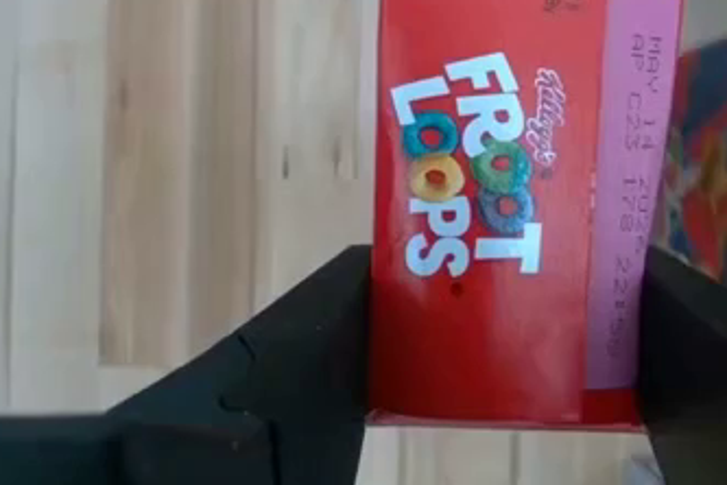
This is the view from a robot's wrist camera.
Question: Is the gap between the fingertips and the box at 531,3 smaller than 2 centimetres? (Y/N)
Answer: N.

